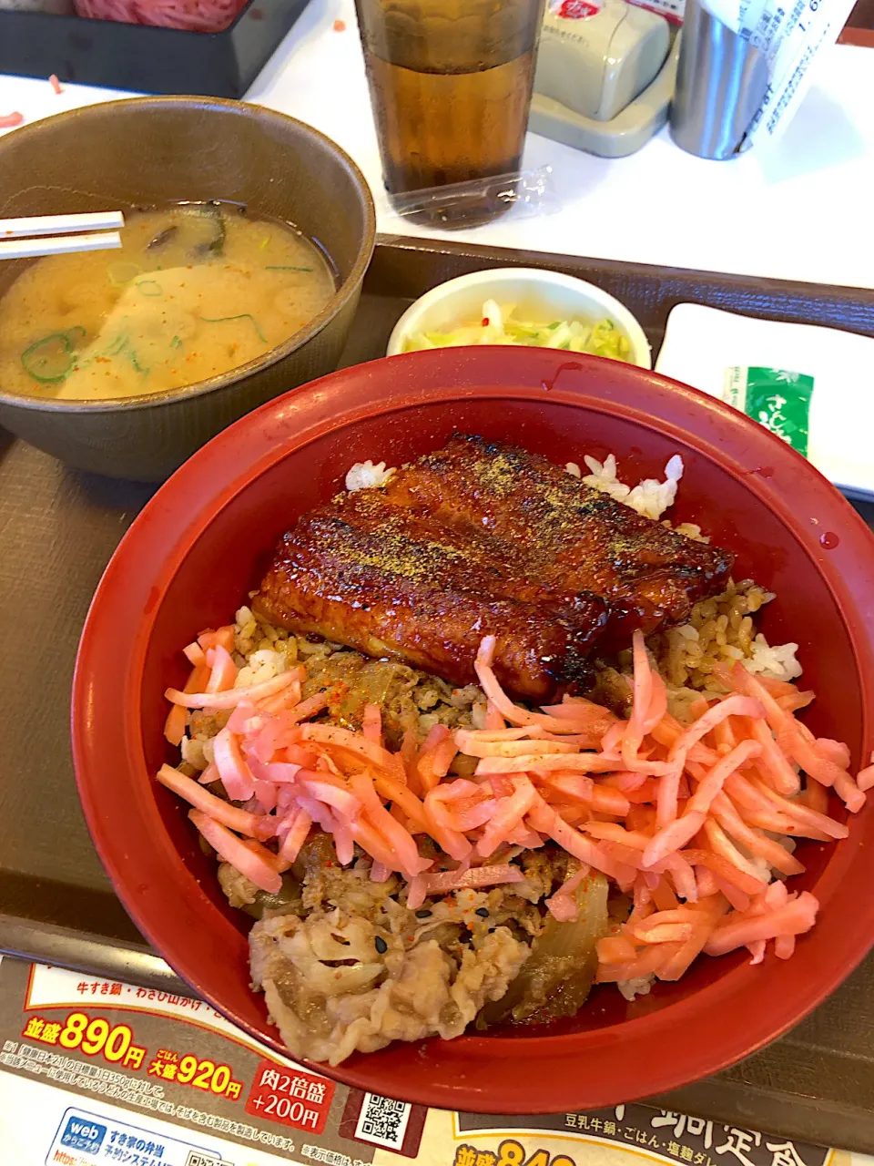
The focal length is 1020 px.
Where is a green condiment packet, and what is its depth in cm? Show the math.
Pixel: (773, 400)
Edge pixels: (726, 369), (808, 425)
Span in the image = sqrt((808 - 726)^2 + (425 - 369)^2) = 99 px
True span: about 3.2 cm
Distance = focal length * true span / span in the image = 1020 * 3.2 / 99 = 33.0 cm
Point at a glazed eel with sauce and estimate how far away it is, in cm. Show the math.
Pixel: (487, 570)
Edge pixels: (270, 567), (725, 574)
Span in the image = sqrt((725 - 270)^2 + (574 - 567)^2) = 455 px
True span: about 11.5 cm
Distance = focal length * true span / span in the image = 1020 * 11.5 / 455 = 25.8 cm
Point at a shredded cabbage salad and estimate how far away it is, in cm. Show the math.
Pixel: (528, 335)
Edge pixels: (409, 337), (626, 337)
Span in the image = 626 - 409 = 217 px
True span: about 7.2 cm
Distance = focal length * true span / span in the image = 1020 * 7.2 / 217 = 33.8 cm
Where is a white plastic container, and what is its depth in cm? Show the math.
Pixel: (525, 300)
Edge pixels: (411, 304), (633, 316)
Span in the image = sqrt((633 - 411)^2 + (316 - 304)^2) = 222 px
True span: about 7.4 cm
Distance = focal length * true span / span in the image = 1020 * 7.4 / 222 = 34.0 cm
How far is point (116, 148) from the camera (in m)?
0.326
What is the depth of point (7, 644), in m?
0.298
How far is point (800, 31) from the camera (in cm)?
32.8
